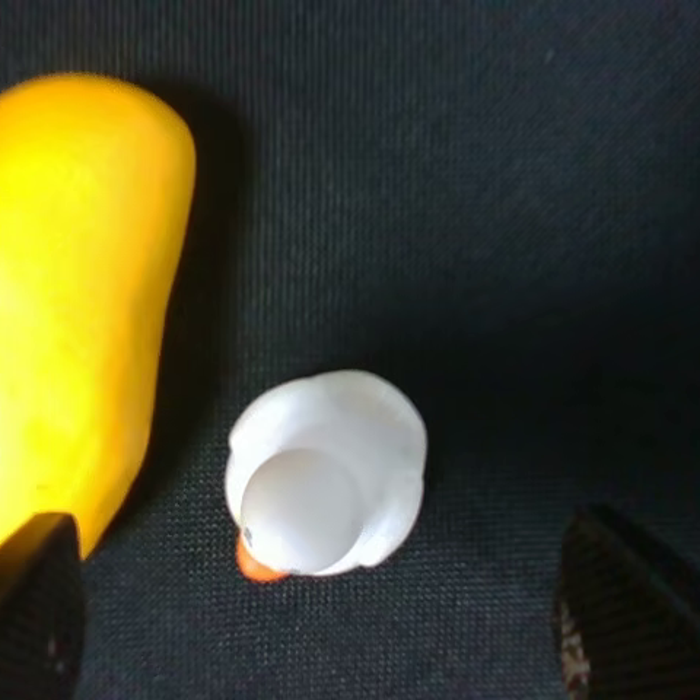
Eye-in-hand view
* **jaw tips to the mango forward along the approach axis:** 2.2 in
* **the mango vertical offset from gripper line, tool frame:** Up by 0.6 in
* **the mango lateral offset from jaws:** Left by 2.2 in
